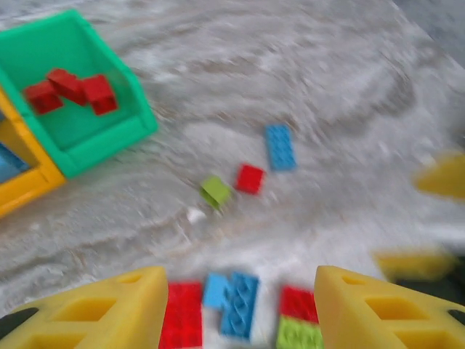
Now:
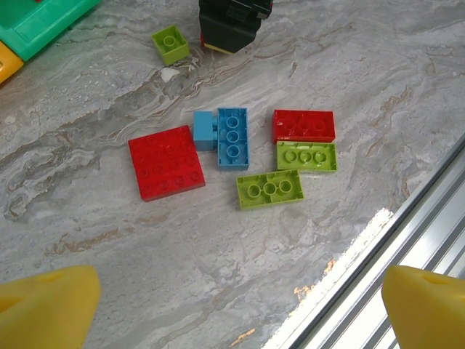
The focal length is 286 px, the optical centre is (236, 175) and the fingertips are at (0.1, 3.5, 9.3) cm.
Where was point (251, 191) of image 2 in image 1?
out of view
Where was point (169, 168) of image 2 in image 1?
[172, 325]
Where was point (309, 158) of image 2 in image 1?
[307, 340]
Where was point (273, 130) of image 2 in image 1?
[280, 303]
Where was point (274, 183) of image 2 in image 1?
out of view
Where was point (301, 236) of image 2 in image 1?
out of view
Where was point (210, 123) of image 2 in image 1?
[222, 285]
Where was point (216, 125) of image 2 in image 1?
[227, 288]
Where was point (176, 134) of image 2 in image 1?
[187, 290]
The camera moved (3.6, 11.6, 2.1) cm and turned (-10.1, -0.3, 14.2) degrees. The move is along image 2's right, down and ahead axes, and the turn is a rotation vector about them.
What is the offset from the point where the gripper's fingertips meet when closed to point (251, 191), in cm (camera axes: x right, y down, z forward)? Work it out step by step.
Match in image 1: out of view, so can't triangulate
Depth ~ 28.5 cm
Right of the camera = (x - centre x) * depth / focal length = (251 - 236) * 28.5 / 286 = 1.5 cm
Down from the camera = (y - centre y) * depth / focal length = (191 - 175) * 28.5 / 286 = 1.6 cm
From the fingertips = (right, down, depth) - fingertips = (1.5, 1.6, 28.5) - (0.1, 3.5, 9.3) = (1.4, -1.9, 19.2) cm
Would closing now pinch that exact spot? no
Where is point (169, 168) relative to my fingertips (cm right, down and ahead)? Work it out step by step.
Match in image 1: (172, 325)
Lens distortion: small
Corrected for the turn = (172, 325) rotated by (10.1, 0.3, -14.2) degrees = (208, 276)
Parallax in y = 276 - 168 = 108 px
Pixels from centre = 276 - 175 = 101 px
Depth = (focal length * move down - pixels from centre * move ahead) / parallax = (286 * 11.6 - 101 * 2.1) / 108 = (3317.6 - 212.1) / 108 = 3105.5 / 108 = 28.8 cm
Right of the camera = (x - centre x) * depth / focal length = (169 - 236) * 28.8 / 286 = -6.7 cm
Down from the camera = (y - centre y) * depth / focal length = (168 - 175) * 28.8 / 286 = -0.7 cm
From the fingertips = (right, down, depth) - fingertips = (-6.7, -0.7, 28.8) - (0.1, 3.5, 9.3) = (-6.8, -4.2, 19.5) cm
Would closing now pinch that exact spot? no
